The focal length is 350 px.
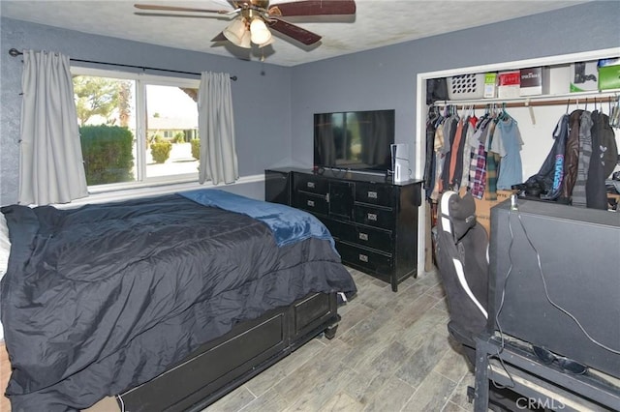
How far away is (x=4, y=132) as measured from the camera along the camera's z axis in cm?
294

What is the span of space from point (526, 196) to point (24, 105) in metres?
4.53

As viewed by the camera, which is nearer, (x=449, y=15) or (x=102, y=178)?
(x=449, y=15)

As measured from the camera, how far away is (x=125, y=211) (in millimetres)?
2723

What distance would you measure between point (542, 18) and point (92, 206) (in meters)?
3.93

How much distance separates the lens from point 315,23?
9.89ft

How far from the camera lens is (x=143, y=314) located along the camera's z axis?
1665 millimetres

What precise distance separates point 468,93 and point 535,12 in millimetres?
949

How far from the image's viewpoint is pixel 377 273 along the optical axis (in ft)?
11.9

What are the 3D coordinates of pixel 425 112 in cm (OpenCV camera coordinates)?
(122, -99, 370)

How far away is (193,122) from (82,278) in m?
2.92

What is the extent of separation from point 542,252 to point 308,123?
3945 millimetres

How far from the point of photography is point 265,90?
4.71 m

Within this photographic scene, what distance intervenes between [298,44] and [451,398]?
134 inches

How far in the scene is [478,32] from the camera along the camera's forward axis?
3.13 m

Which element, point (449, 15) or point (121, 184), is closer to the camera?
point (449, 15)

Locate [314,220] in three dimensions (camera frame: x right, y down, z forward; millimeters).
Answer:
(32, 102, 2539)

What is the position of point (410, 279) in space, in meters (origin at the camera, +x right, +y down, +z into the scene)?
(1.07, 0.79, 3.73)

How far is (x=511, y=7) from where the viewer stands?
2.68 metres

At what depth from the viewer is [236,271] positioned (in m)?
2.02

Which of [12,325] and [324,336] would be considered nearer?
[12,325]

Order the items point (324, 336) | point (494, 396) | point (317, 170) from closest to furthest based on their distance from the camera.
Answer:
point (494, 396) < point (324, 336) < point (317, 170)

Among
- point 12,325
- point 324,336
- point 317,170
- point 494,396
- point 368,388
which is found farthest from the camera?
point 317,170
